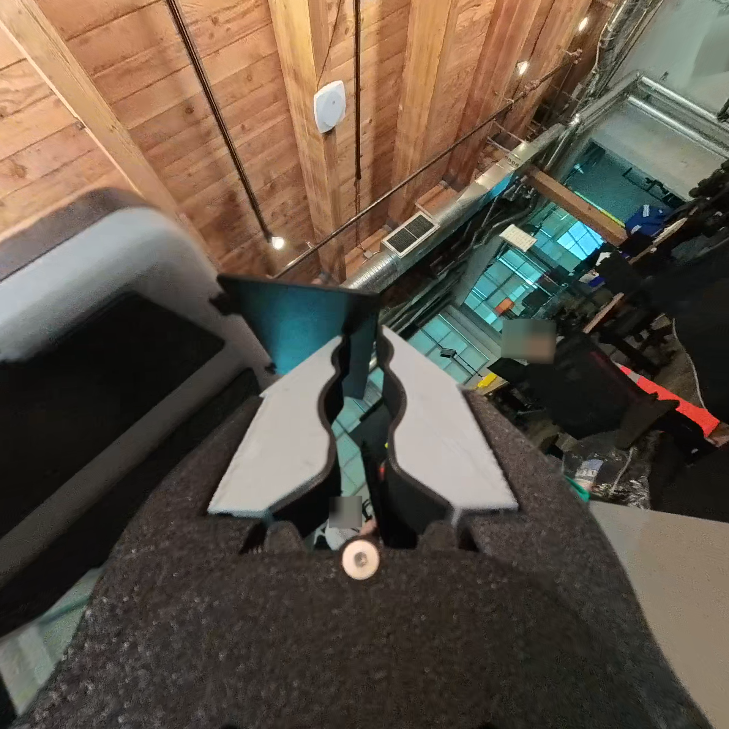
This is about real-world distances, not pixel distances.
Point (49, 575) lies at a distance from point (655, 385) of about 261 cm.
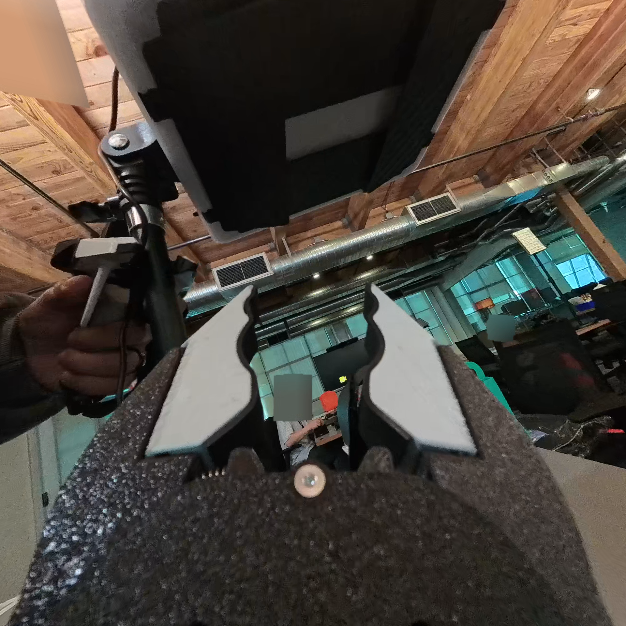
Point (34, 110) lies at a distance from point (544, 199) of about 650 cm.
